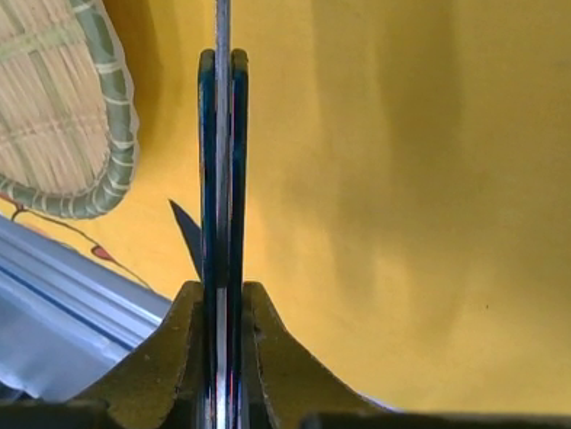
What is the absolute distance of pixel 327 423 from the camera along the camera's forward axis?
36 millimetres

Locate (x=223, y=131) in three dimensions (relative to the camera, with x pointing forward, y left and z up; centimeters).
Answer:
(10.1, 1.1, 1.5)

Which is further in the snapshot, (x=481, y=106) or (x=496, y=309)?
(x=496, y=309)

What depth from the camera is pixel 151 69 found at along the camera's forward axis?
0.155 metres

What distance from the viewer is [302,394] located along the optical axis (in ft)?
0.259

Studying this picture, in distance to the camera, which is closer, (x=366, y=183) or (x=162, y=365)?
(x=162, y=365)

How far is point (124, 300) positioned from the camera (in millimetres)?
321

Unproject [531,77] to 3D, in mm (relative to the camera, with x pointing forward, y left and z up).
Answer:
(101, -42, 24)

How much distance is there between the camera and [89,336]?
0.407 metres

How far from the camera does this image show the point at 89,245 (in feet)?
0.921

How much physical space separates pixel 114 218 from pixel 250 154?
0.105 meters

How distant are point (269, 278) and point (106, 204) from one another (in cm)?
6.2

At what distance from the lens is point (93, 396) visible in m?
0.077

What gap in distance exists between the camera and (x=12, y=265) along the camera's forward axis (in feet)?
1.335

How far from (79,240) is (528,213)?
0.739 ft

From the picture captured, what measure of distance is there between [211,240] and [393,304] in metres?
0.078

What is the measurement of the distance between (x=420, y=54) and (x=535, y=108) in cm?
2.3

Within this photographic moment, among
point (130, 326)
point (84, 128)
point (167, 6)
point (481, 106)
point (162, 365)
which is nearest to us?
point (162, 365)

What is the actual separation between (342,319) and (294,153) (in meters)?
0.071

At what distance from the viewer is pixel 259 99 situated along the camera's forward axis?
141 millimetres

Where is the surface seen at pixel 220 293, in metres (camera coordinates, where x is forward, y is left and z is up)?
(0.121, 0.014, -0.017)

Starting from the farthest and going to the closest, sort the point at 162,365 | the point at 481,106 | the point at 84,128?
the point at 84,128, the point at 481,106, the point at 162,365
